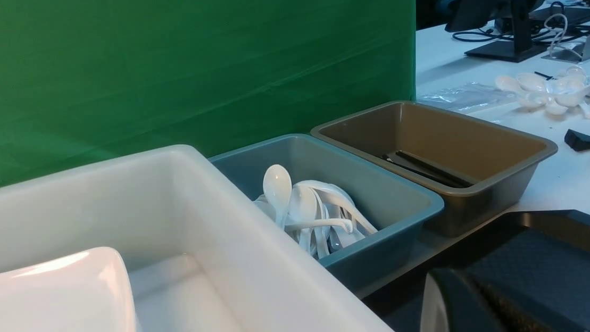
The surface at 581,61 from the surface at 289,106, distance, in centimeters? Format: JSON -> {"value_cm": 107.5}
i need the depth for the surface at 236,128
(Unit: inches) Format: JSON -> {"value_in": 28.7}
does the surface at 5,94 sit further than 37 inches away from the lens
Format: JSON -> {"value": false}
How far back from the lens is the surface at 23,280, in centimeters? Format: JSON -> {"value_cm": 50.7}
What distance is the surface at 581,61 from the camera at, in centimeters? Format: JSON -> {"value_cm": 142.3}
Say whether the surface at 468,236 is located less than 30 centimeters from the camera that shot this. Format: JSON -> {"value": false}
